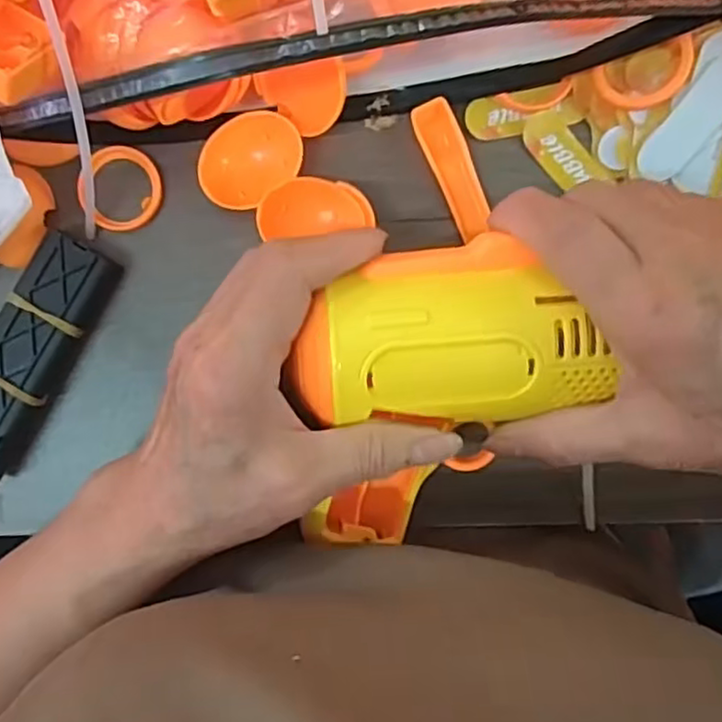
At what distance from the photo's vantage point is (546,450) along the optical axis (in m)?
0.237

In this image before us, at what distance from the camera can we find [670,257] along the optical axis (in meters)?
0.206

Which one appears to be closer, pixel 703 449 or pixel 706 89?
pixel 703 449

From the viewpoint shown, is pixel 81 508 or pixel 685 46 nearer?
pixel 81 508

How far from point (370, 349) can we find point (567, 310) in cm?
6.4

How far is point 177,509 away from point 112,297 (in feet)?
0.371

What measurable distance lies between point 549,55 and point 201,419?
20.1 cm

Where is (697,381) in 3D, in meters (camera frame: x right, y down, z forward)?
(0.094, 0.006, 0.204)

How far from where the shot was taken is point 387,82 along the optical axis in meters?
0.285

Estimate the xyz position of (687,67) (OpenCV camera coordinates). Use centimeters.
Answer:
(12.4, -11.3, 28.1)

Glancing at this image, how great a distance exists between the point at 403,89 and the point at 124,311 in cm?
15.1

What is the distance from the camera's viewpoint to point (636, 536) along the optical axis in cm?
41.8

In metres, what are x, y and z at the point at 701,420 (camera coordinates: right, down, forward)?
(0.098, 0.018, 0.209)

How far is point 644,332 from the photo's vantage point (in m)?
0.204

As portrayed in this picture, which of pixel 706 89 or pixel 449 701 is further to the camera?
pixel 706 89

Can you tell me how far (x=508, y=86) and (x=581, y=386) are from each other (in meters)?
0.133

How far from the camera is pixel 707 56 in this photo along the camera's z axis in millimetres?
281

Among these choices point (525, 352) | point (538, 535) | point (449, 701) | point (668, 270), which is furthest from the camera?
point (538, 535)

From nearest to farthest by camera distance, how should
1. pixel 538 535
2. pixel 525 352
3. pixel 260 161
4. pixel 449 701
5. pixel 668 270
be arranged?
pixel 449 701 → pixel 668 270 → pixel 525 352 → pixel 260 161 → pixel 538 535

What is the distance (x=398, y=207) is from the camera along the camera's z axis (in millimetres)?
292

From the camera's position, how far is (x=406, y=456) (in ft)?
0.751

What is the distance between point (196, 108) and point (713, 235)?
19.1cm

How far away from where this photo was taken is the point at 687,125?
0.286 metres
